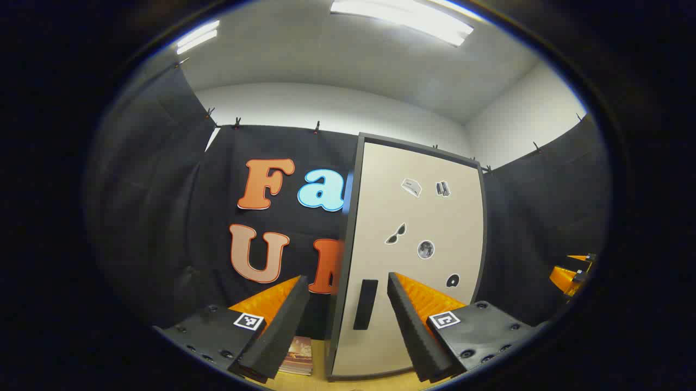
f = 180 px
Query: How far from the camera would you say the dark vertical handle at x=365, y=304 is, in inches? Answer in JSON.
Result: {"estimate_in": 10.7}
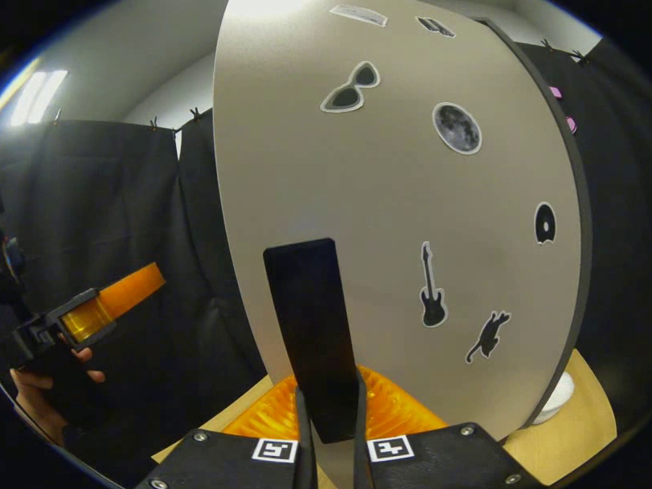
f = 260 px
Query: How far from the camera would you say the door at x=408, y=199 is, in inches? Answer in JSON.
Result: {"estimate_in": 5.6}
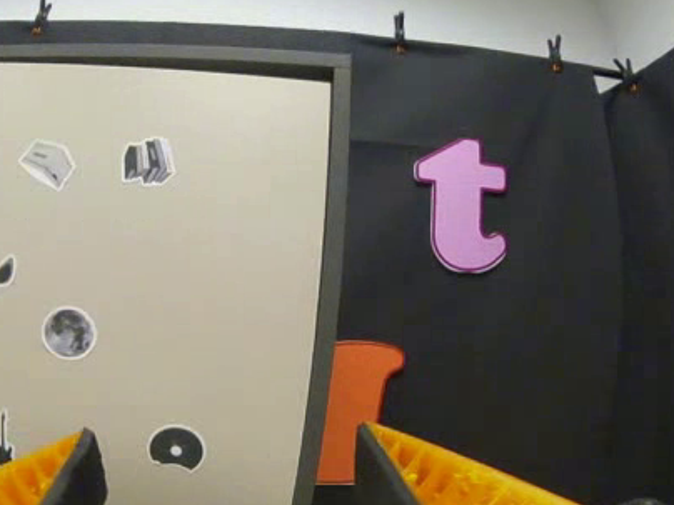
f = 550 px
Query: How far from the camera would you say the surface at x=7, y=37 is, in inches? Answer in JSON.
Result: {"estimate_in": 35.3}
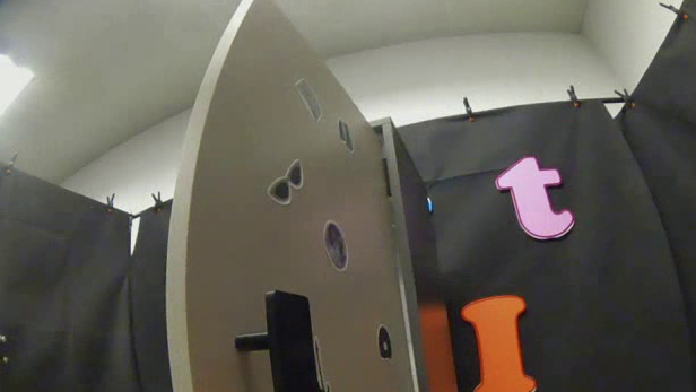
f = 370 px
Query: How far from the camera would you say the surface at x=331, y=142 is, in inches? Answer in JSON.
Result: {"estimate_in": 14.1}
